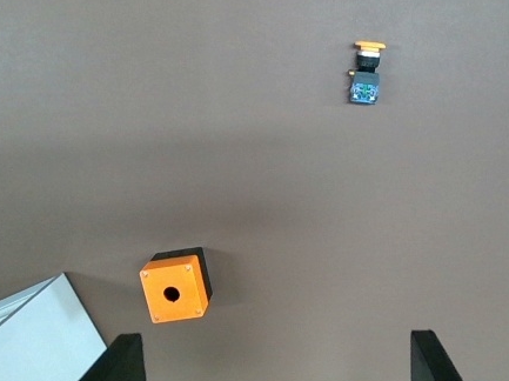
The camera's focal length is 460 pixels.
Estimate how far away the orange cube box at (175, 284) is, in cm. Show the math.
Actual size ≈ 9.4 cm
Opposite edges: (169, 252), (183, 319)
Apparent size = √((183 - 169)² + (319 - 252)²) = 68 px
Depth = focal length · actual size / apparent size = 460 · 9.4 / 68 = 63.6 cm
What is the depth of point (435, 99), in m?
0.603
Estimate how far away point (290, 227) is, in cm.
64.5
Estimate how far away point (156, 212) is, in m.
0.643
